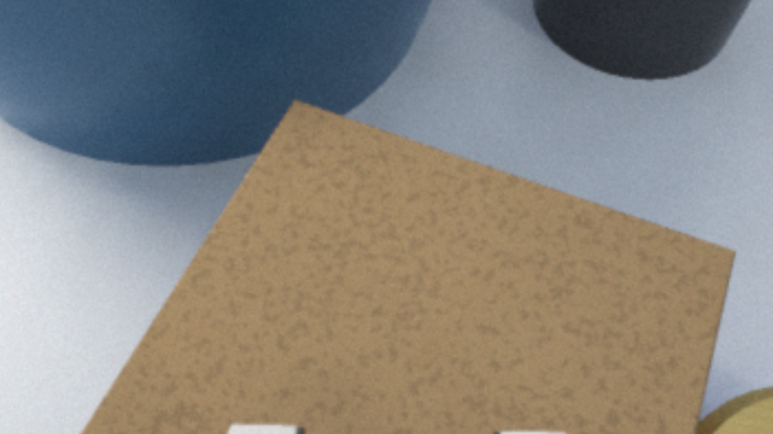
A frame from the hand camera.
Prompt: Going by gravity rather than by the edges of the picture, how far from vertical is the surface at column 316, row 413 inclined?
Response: 90°

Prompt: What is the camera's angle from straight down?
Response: 33°

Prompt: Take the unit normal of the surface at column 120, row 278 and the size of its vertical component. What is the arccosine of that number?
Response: 0°

